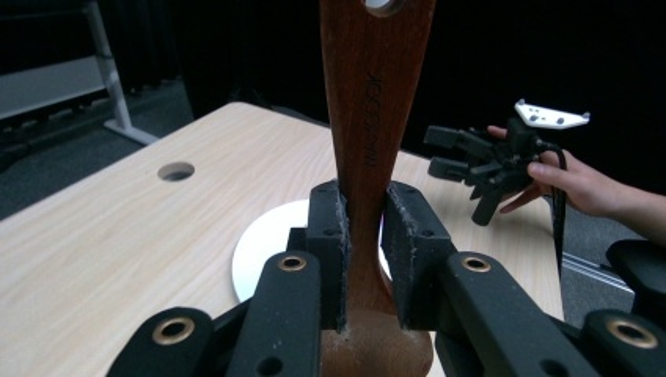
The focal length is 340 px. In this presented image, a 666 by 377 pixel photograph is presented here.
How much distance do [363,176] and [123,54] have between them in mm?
2570

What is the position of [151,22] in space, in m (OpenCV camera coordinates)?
(-1.182, -1.081, 2.201)

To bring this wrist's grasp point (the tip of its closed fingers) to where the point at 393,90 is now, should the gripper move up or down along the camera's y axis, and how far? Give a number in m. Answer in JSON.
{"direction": "up", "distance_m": 0.030}

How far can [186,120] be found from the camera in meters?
2.100

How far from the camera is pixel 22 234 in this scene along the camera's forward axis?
370 millimetres

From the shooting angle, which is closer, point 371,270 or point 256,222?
point 371,270

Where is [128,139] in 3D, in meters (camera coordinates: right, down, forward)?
(-1.119, -0.272, 1.848)

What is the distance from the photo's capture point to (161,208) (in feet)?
1.398

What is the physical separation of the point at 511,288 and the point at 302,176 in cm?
46.0

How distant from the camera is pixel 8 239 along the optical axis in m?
0.362

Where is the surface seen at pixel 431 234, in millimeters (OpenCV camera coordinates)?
(22, 11, 78)

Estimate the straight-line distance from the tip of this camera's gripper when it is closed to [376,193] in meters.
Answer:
0.019

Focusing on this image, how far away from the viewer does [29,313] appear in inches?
11.86

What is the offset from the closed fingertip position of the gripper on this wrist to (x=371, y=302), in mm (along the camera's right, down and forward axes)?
(4, 33, 8)

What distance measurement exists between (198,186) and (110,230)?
0.119m

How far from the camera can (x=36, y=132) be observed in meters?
1.807

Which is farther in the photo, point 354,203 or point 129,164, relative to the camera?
point 129,164

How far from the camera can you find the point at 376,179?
9.3cm

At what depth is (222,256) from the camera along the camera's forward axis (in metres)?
0.376

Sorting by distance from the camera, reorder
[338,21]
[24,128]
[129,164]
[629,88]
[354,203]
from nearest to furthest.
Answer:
[338,21]
[354,203]
[129,164]
[629,88]
[24,128]

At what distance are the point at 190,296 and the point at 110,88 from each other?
178.1cm

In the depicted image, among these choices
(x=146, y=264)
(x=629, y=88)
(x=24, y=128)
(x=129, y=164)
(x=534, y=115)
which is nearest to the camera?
(x=146, y=264)

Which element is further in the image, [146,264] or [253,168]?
[253,168]

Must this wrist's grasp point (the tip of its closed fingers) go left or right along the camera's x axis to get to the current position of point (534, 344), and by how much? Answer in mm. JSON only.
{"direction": "right", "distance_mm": 21}

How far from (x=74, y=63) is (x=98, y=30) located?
226 mm

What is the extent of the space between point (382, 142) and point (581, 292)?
1.526m

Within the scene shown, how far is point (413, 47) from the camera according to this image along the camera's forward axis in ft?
0.237
